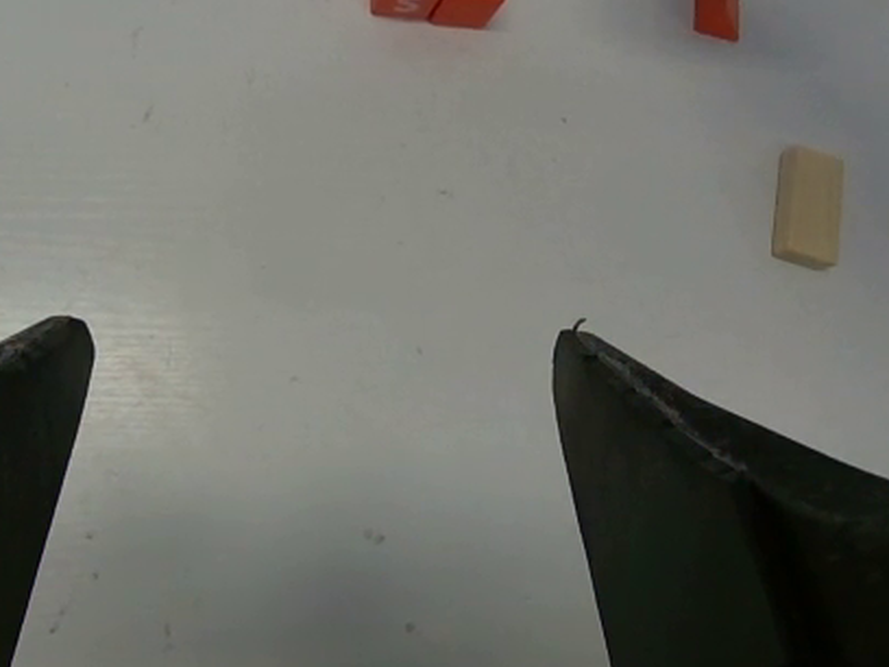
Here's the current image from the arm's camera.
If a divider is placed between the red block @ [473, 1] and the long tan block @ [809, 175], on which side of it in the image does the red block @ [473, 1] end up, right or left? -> left
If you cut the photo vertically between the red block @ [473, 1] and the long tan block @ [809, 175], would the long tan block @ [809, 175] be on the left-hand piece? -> no
